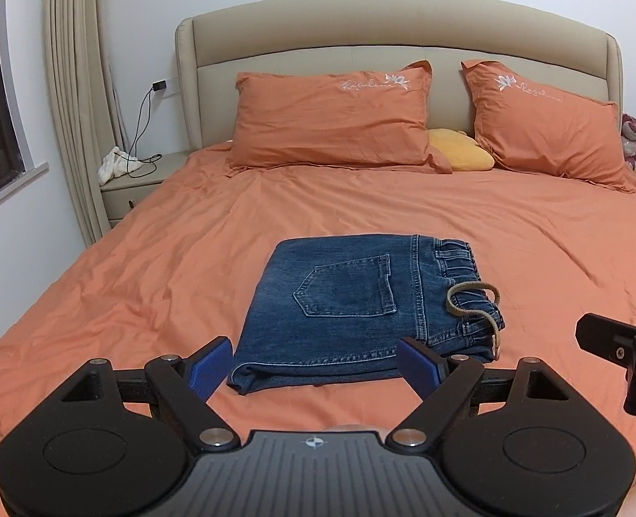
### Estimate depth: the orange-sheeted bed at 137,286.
52.4 centimetres

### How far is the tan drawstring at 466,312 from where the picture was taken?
36.1 centimetres

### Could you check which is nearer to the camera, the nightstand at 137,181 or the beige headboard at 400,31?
the beige headboard

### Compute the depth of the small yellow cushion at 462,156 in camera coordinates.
89.2 centimetres

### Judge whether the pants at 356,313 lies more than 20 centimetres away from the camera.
yes

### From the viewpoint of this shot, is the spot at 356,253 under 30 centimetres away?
no

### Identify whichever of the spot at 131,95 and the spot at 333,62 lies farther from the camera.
the spot at 131,95

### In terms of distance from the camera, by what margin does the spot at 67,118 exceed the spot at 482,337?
68.5 centimetres

